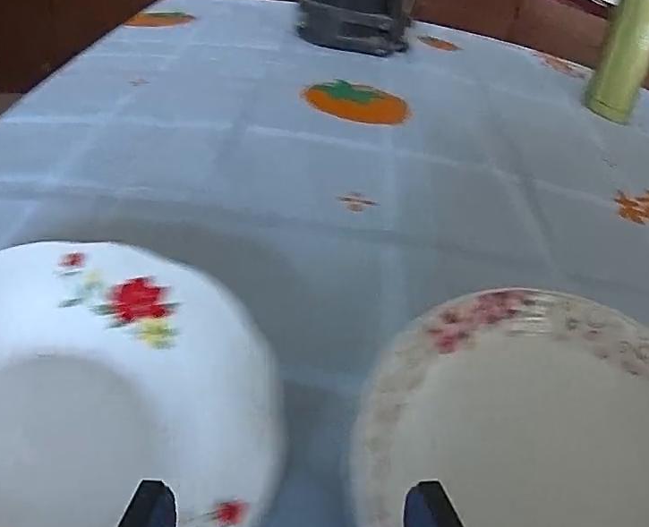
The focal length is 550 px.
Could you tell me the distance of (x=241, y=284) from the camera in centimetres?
25.6

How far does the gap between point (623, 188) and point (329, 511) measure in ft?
1.24

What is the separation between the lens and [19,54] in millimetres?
2281

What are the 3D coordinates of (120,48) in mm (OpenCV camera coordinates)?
(-207, -233, 521)

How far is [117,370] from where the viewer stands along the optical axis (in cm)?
20.3

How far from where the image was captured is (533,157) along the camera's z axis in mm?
420

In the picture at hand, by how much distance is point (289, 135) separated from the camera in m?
0.38

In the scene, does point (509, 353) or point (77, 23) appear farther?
point (77, 23)

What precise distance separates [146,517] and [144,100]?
38.5 cm

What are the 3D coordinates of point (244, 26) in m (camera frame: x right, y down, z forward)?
(-0.088, -0.283, 0.605)

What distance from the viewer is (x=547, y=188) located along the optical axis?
382 millimetres

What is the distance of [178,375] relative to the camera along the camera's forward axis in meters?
0.20

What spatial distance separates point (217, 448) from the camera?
170mm

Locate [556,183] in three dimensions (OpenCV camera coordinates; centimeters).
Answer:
(17.6, -6.5, 39.2)

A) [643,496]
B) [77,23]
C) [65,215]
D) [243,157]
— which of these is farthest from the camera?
[77,23]

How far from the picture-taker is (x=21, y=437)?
0.573 feet

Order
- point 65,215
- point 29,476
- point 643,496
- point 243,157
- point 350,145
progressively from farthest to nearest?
1. point 350,145
2. point 243,157
3. point 65,215
4. point 643,496
5. point 29,476

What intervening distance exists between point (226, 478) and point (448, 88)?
18.02 inches

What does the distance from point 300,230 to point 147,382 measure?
4.99 inches

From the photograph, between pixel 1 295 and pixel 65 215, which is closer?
pixel 1 295

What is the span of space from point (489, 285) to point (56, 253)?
0.692 feet

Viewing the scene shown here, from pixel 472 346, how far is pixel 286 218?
132 mm

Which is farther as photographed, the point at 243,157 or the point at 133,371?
the point at 243,157
